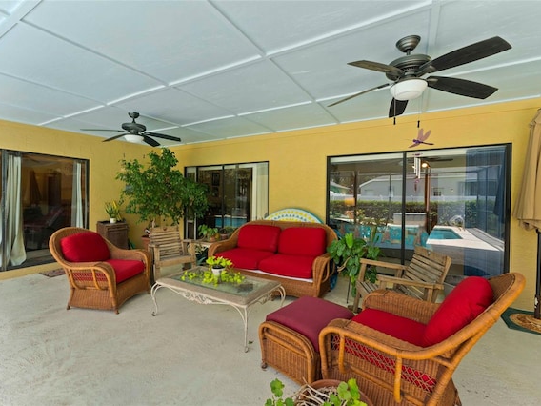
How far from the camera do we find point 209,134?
518 centimetres

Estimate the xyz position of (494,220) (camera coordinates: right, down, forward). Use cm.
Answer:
(305, 24, 334)

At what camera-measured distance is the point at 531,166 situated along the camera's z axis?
2.76m

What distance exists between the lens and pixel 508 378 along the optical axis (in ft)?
6.50

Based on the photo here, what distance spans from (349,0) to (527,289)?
156 inches

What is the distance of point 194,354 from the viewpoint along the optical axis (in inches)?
91.3

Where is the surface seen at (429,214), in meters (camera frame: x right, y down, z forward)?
(2.40, 0.18, 3.74)

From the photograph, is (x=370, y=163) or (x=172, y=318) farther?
(x=370, y=163)

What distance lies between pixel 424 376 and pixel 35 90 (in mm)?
4655

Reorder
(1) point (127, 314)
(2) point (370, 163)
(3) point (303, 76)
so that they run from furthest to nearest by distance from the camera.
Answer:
(2) point (370, 163), (1) point (127, 314), (3) point (303, 76)

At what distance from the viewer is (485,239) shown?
341cm

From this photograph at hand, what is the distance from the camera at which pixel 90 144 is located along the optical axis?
5.33 m

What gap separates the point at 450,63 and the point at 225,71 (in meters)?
1.94

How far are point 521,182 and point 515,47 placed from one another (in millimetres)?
1710

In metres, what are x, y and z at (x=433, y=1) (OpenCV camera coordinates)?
(1.06, -1.30, 1.60)

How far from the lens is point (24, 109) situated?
3.80 meters

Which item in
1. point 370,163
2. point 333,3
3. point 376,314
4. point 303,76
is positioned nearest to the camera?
point 333,3

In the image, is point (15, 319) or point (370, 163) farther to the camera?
point (370, 163)

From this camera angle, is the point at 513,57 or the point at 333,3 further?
the point at 513,57

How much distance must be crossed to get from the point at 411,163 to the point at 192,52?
3.36m

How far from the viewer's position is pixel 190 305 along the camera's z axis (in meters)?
3.32

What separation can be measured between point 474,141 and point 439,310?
2.95 meters

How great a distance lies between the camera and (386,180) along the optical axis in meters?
4.05
